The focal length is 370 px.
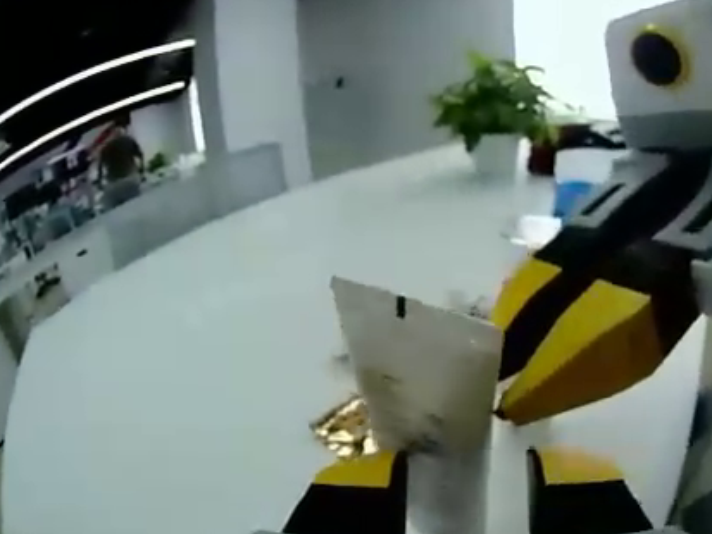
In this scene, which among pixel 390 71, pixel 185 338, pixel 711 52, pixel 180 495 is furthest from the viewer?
pixel 390 71

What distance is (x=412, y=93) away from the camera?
2528 millimetres

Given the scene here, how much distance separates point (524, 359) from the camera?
0.349 ft

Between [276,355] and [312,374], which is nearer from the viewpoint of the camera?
[312,374]

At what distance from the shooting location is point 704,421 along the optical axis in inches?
7.16

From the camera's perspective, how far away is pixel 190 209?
4.028 feet

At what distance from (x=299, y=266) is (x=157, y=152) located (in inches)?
198.37

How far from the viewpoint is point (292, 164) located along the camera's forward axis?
9.301 ft

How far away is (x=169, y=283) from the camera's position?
26.96 inches

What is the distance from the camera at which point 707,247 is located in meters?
0.063

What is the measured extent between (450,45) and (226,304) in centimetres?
240.0

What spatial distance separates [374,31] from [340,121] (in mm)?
870

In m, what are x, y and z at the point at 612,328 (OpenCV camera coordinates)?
(0.061, 0.014, 0.072)

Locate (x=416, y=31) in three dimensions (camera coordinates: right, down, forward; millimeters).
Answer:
(320, -1742, 2282)

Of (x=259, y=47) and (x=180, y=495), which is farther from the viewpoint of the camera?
(x=259, y=47)

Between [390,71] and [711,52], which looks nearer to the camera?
[711,52]

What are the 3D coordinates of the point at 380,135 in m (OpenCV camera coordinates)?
(0.156, -1.089, 2.902)

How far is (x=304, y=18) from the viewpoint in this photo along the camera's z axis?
9.639ft

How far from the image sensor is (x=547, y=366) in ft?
0.266

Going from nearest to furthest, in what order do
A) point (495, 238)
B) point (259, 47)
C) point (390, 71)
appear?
point (495, 238)
point (259, 47)
point (390, 71)

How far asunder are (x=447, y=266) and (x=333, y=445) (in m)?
0.320

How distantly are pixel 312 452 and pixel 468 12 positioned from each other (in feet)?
8.600

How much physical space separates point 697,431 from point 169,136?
579.1 cm
